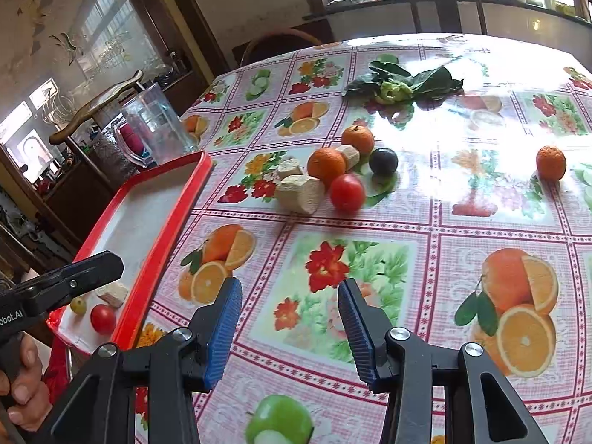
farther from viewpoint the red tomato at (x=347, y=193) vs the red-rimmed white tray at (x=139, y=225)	The red-rimmed white tray.
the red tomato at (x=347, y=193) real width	0.03 m.
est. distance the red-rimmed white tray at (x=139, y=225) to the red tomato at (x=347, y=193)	0.30 m.
